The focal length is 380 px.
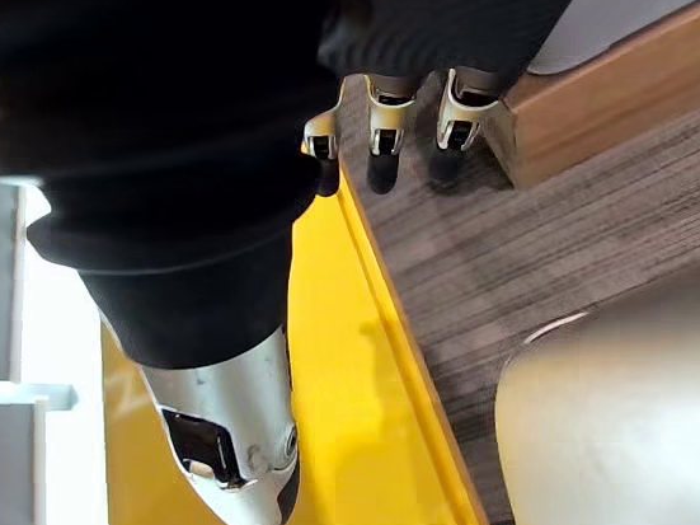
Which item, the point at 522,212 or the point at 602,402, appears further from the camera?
the point at 522,212

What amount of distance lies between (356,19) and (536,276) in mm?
598

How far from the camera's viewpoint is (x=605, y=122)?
553 mm

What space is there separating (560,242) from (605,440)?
0.585 m

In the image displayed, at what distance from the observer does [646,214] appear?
55.6 centimetres

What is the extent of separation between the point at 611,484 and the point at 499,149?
0.639 meters

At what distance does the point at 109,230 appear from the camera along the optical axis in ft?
0.156

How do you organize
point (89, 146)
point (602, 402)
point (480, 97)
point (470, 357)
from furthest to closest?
point (470, 357), point (480, 97), point (602, 402), point (89, 146)

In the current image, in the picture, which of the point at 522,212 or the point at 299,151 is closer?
the point at 299,151

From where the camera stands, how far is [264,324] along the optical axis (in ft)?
0.211

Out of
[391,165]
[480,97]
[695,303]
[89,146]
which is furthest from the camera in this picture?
[391,165]

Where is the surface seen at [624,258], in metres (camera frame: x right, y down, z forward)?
(0.370, -0.005, 0.547)

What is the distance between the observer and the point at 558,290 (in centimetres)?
56.4

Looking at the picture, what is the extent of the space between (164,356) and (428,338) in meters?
0.579

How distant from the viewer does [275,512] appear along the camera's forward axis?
8.0 cm

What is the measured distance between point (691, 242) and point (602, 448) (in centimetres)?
61.2

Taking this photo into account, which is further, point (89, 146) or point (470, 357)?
point (470, 357)

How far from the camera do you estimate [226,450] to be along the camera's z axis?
0.069 metres

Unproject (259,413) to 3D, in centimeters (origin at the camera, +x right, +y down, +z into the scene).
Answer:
(-1.7, 2.8, 6.9)

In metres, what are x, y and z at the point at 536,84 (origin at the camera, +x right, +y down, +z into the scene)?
(0.227, -0.217, 0.493)

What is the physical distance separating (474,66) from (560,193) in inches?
24.29

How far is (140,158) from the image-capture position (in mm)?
44

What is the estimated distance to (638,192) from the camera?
567 millimetres
